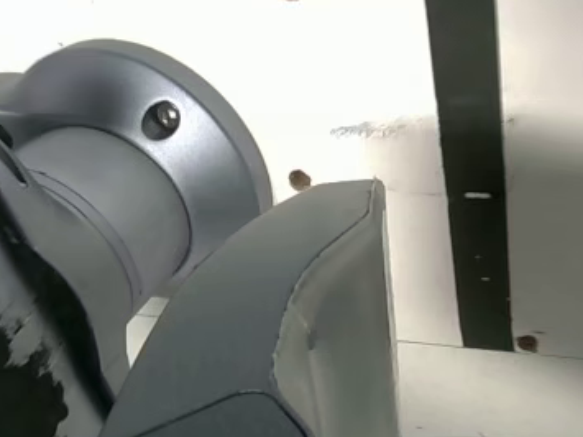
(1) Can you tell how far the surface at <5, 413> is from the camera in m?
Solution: Somewhere near 0.163 m.
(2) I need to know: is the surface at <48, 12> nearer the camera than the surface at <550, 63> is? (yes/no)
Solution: No.
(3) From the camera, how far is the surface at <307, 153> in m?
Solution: Roughly 0.222 m.
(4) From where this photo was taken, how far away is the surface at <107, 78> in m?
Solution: Around 0.218 m.
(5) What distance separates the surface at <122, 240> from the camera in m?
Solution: Approximately 0.201 m.
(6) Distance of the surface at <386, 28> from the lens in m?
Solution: I'd say 0.188 m.
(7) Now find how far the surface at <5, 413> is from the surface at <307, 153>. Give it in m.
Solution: That's roughly 0.118 m.
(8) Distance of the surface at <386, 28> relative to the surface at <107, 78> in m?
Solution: My estimate is 0.092 m.
